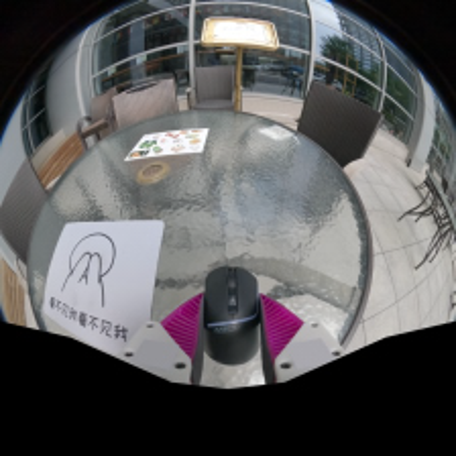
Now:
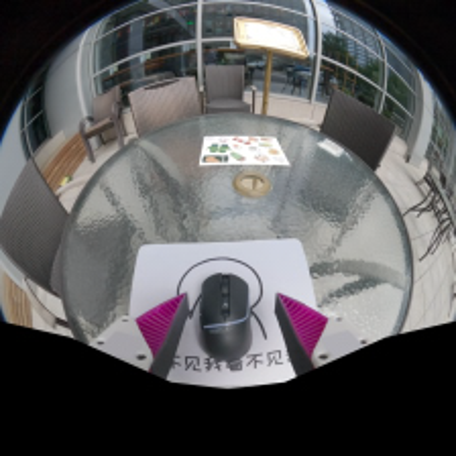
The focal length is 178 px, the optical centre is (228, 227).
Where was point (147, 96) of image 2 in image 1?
[128, 99]
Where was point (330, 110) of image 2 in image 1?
[308, 104]
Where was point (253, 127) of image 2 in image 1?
[197, 121]
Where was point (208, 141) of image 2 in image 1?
[144, 138]
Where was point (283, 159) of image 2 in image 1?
[200, 147]
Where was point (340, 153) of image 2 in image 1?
[285, 138]
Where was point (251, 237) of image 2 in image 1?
[125, 218]
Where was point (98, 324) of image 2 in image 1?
[37, 277]
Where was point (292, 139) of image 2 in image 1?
[227, 128]
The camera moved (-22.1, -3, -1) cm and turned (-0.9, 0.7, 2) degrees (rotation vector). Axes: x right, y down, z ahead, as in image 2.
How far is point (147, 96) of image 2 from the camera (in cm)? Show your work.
Match in image 1: (128, 99)
Lens distortion: too large to triangulate
Depth by eye: about 87.7 cm
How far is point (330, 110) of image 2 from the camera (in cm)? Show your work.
Match in image 1: (308, 104)
Lens distortion: too large to triangulate
Depth by eye: about 84.6 cm
